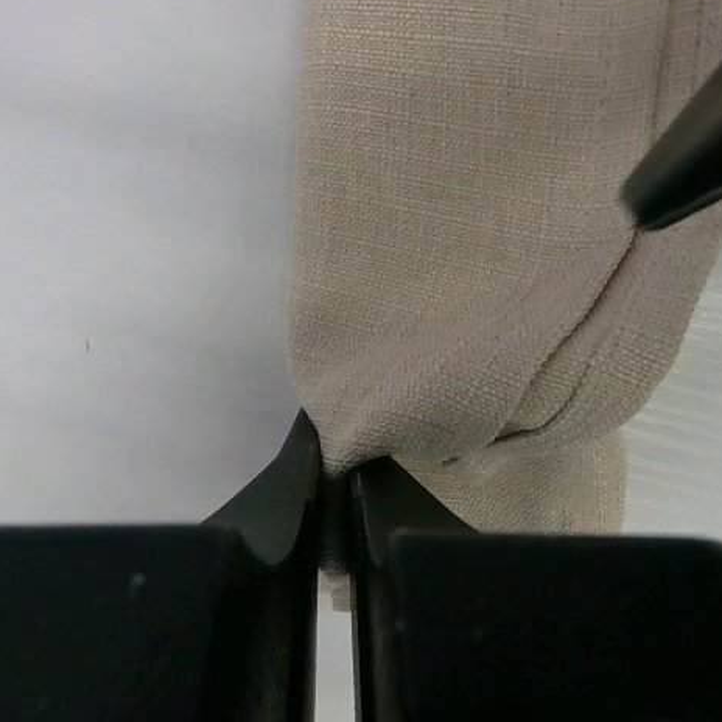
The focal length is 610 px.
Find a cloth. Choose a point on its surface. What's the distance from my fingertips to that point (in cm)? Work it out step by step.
Where the fingertips would meet: pixel (333, 426), depth: about 14.9 cm
Cloth: pixel (470, 240), depth: about 13.5 cm
Ahead = object depth - fingertip depth = 13.5 - 14.9 = -1.4 cm
Right of the fingertips: about 3.1 cm
Down from the fingertips: about -4.3 cm
Straight-line distance = sqrt(ahead^2 + right^2 + down^2) = sqrt((-1.4)^2 + 3.1^2 + (-4.3)^2) = 5.5 cm
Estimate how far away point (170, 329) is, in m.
0.164
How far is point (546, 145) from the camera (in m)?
0.129
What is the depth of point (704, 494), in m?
0.147
